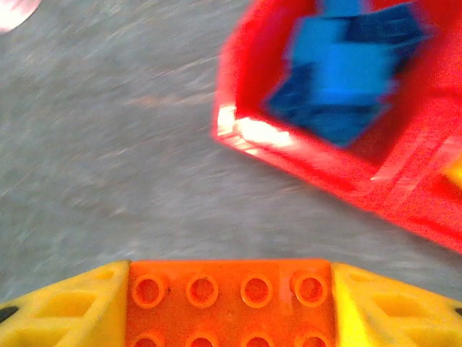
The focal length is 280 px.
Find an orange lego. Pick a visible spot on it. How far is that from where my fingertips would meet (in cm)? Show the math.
Where the fingertips would meet: pixel (235, 277), depth ≈ 9.3 cm
Orange lego: pixel (224, 303), depth ≈ 8.2 cm
Forward = object depth − fingertip depth = 8.2 − 9.3 = -1.1 cm
Right of the fingertips ≈ -0.3 cm
Down from the fingertips ≈ 0.3 cm
Total distance = √(forward² + right² + down²) = √((-1.1)² + (-0.3)² + 0.3²) = 1.2 cm
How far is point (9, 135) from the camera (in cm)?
27.9
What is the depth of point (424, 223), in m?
0.161
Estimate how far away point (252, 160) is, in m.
0.227
